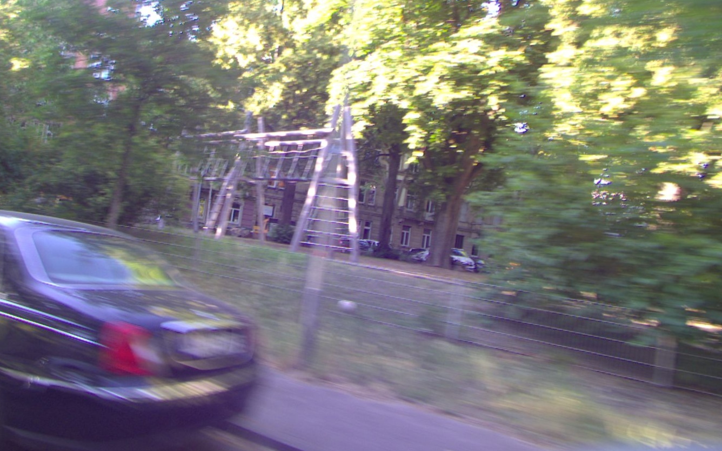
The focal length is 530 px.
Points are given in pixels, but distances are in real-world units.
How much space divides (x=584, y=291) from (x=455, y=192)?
16.8 meters

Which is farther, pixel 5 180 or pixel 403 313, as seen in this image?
pixel 5 180

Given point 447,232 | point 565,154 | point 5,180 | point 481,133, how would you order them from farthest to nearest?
point 447,232 → point 481,133 → point 5,180 → point 565,154

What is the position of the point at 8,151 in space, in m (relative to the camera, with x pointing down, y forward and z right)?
(-1.85, 12.91, -9.11)

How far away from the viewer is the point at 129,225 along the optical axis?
1245cm

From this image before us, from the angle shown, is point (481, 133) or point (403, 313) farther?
point (481, 133)

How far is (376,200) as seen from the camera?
57.5 meters

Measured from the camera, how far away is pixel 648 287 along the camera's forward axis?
23.6 ft

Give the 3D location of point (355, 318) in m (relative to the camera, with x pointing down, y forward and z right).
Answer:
(1.40, 8.36, -0.11)

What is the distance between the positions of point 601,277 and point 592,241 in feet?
1.91

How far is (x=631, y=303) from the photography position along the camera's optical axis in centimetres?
705

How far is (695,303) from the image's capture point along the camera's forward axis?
263 inches

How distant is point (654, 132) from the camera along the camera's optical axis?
7.66m

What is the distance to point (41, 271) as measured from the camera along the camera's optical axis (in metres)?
2.92

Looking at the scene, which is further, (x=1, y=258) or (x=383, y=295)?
(x=383, y=295)

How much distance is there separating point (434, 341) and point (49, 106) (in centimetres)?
740

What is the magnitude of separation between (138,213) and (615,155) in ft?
32.1

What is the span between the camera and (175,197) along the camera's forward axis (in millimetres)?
12751

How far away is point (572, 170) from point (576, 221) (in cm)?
164

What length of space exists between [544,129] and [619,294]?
8.75 ft

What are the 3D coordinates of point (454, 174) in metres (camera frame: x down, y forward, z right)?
(-2.13, 23.72, 3.96)

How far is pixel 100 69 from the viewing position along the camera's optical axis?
804 centimetres

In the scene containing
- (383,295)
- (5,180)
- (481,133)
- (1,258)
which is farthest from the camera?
(481,133)
